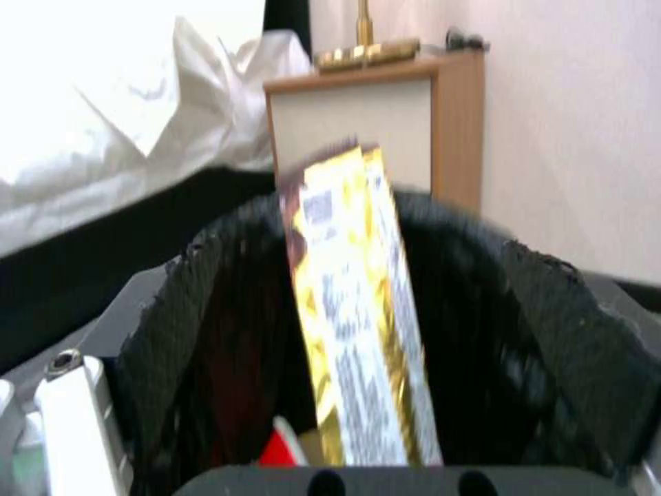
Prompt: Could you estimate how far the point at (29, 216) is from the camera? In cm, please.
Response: 46.8 centimeters

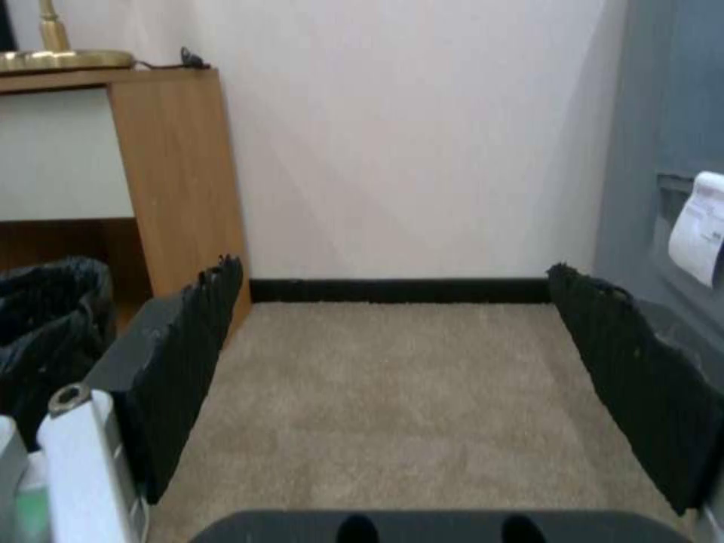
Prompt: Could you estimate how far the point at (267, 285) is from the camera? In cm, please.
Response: 95.4 centimeters

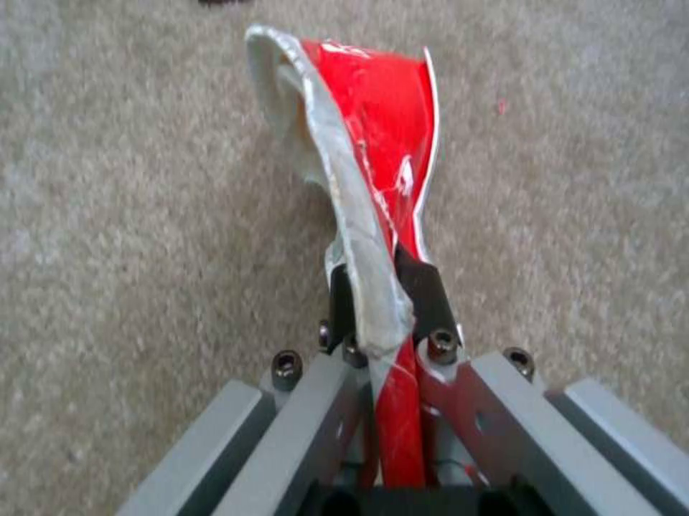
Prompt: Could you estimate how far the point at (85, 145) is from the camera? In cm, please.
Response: 14.5 centimeters

